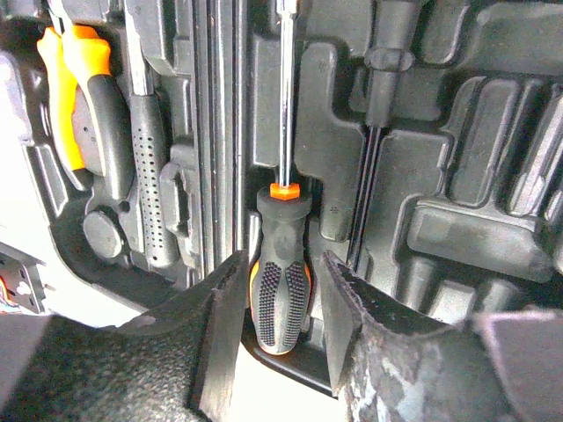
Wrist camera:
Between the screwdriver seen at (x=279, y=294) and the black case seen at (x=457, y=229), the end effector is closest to the screwdriver.
